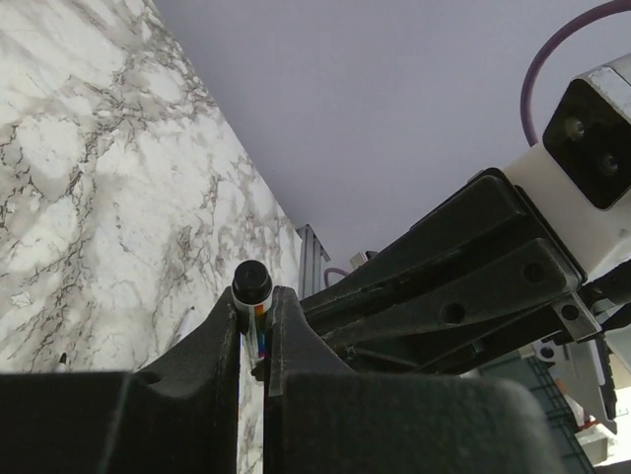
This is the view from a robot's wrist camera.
Give me the range from the camera to the point at column 110, row 252. (Unit: cm) Round it. 29 cm
Let me know the depth of the point at column 430, row 260. (Unit: cm) Round it. 18 cm
Say the depth of the point at column 162, row 87. (Unit: cm) Round it. 49 cm
hey which is further back, the point at column 464, row 353 or the point at column 182, row 296 The point at column 182, row 296
camera to the point at column 277, row 105 distance pls
(Unit: cm) Round it. 69 cm
What distance is the point at column 52, row 135 from the camera at in cm? Round it. 28 cm
How far is the point at column 430, row 260 to the point at column 277, row 105 in cm? Round it. 56 cm
